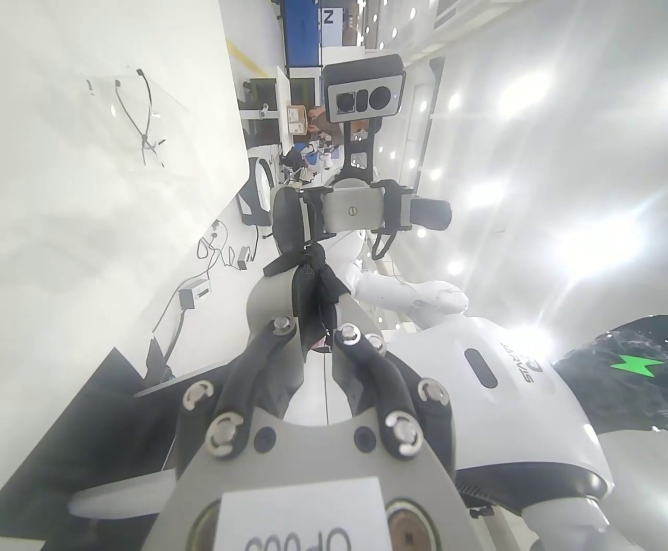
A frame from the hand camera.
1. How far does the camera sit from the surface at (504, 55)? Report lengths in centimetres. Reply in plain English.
The distance from the camera to the surface at (504, 55) is 350 cm.
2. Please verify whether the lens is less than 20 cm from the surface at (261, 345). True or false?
True
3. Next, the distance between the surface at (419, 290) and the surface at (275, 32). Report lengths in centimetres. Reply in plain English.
The distance separating the surface at (419, 290) and the surface at (275, 32) is roughly 620 cm.
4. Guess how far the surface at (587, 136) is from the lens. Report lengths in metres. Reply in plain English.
The range from the camera to the surface at (587, 136) is 2.70 m.
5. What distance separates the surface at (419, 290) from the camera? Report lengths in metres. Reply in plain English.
Seen from the camera, the surface at (419, 290) lies at a depth of 0.65 m.
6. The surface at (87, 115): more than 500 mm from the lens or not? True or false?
False
